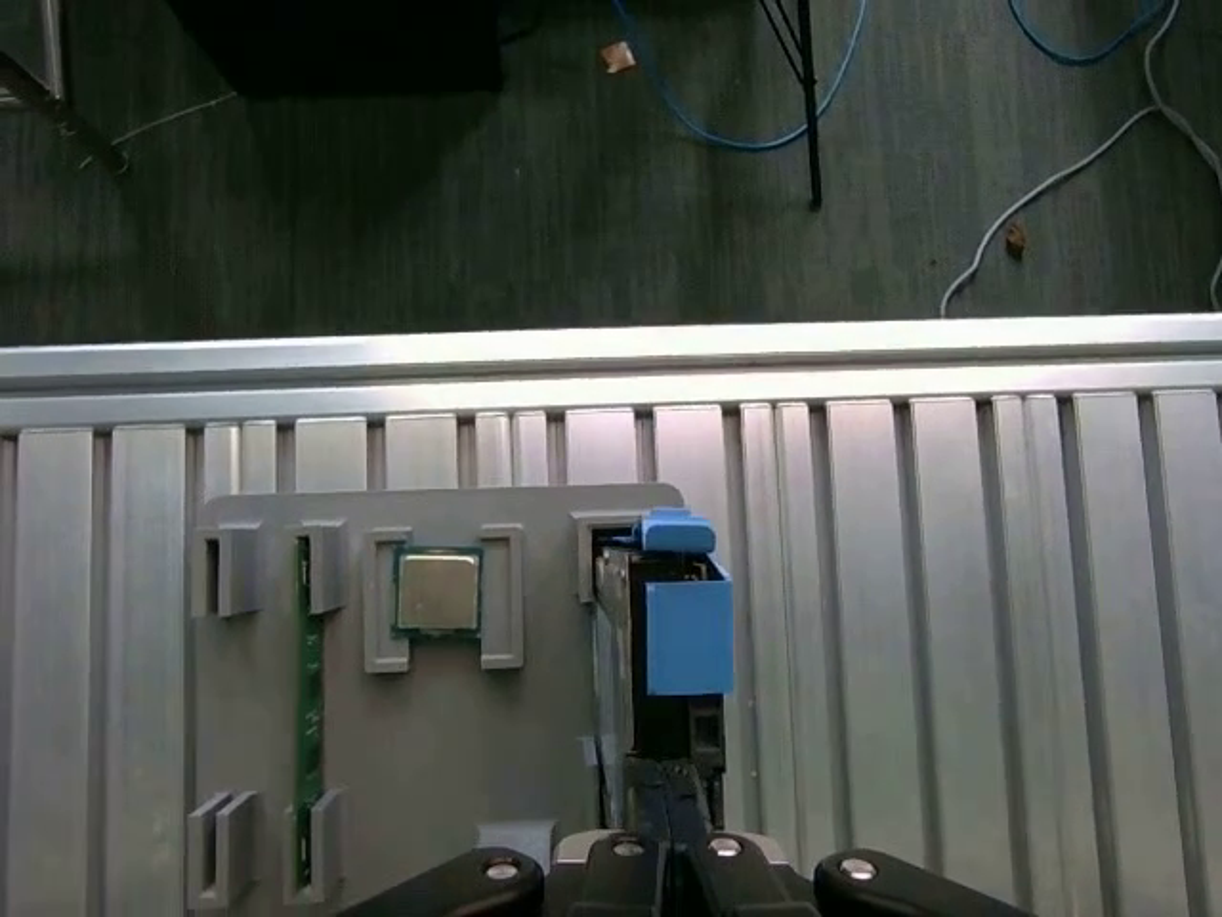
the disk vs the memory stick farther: the memory stick
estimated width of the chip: 0.03 m
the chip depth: 0.31 m
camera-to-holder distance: 0.31 m
